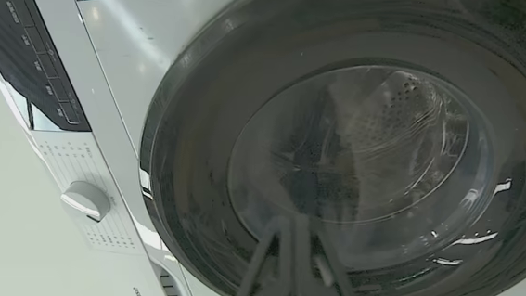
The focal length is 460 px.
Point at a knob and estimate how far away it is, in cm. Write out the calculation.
Location: (85, 199)
Edges: (68, 187), (108, 212)
Size in pixels = √((108 − 68)² + (212 − 187)²) = 47 px
Actual size ≈ 5.4 cm
Distance = focal length × actual size / size in pixels = 460 × 5.4 / 47 = 52.9 cm
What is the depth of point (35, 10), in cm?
40.9
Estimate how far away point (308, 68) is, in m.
0.414
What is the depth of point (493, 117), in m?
0.456
